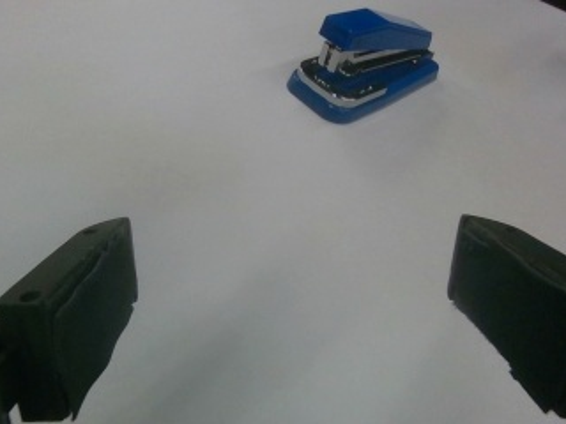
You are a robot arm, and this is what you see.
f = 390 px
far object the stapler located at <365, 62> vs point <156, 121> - the stapler located at <365, 62>
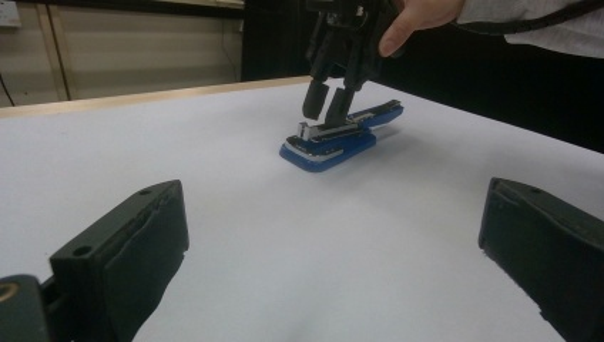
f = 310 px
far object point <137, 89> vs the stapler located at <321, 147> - point <137, 89>
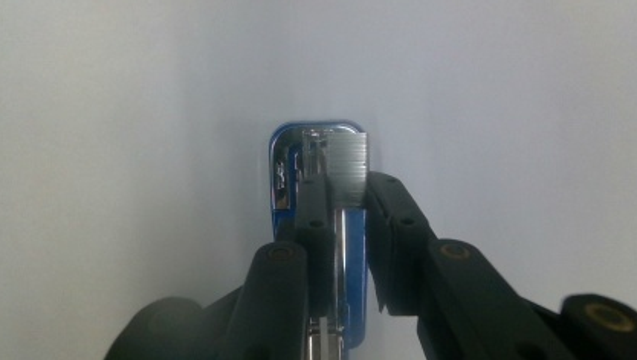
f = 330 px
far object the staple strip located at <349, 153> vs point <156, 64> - point <156, 64>
